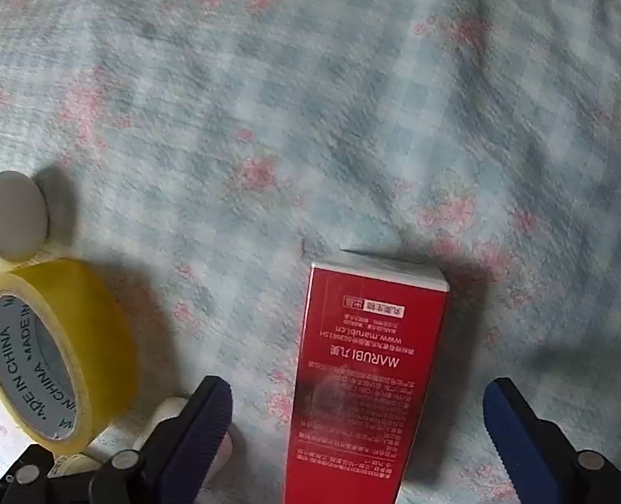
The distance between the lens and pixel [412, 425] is 10 cm.
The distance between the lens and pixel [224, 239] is 15 cm.
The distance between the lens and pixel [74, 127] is 16 cm.
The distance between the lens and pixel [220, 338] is 15 cm.
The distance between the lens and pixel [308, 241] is 14 cm.
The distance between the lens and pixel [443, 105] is 12 cm.
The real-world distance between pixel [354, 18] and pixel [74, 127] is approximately 14 cm.
